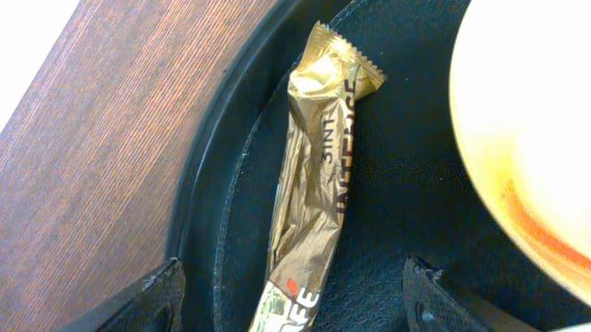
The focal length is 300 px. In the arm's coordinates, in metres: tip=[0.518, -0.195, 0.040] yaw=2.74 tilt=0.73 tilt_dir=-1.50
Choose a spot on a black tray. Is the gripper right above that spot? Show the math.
Black tray: at (417, 213)
Spot straight below the gripper: (308, 266)
Error right in the picture ≈ 0.038 m
Error up in the picture ≈ 0.020 m
Picture right, in the arm's axes = (cos(yaw), sin(yaw)) = (cos(2.74), sin(2.74)) = (-0.920, 0.391)
Picture up, in the arm's axes = (-sin(yaw), cos(yaw)) = (-0.391, -0.920)
Move = error right × picture right + error up × picture up = 0.038 × (-0.920, 0.391) + 0.020 × (-0.391, -0.920) = (-0.043, -0.004) m
New position = tip + move = (0.518, -0.195) + (-0.043, -0.004) = (0.475, -0.199) m
Length of the move = √((-0.043)² + (-0.004)²) = 0.043 m
Lined up (within 0.02 m)? 0.043 ≥ 0.02, so no
